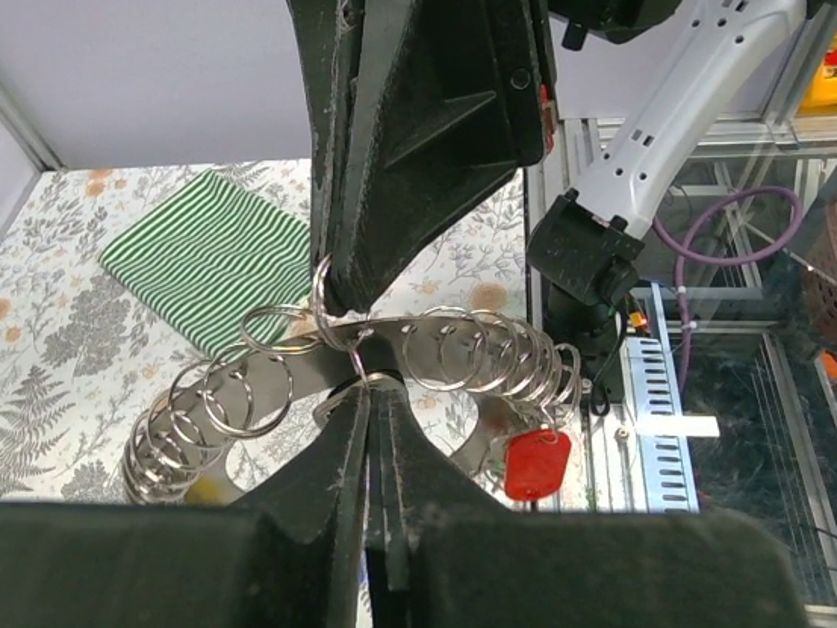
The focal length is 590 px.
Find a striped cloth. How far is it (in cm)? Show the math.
Pixel: (215, 253)
Edges: (154, 311), (283, 212)
Size in pixels = √((283 - 154)² + (311 - 212)²) = 163 px
True size ≈ 19.3 cm
Distance = focal length · true size / size in pixels = 590 · 19.3 / 163 = 69.9 cm
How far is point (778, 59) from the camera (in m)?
0.67
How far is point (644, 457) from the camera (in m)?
0.51
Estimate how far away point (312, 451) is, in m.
0.10
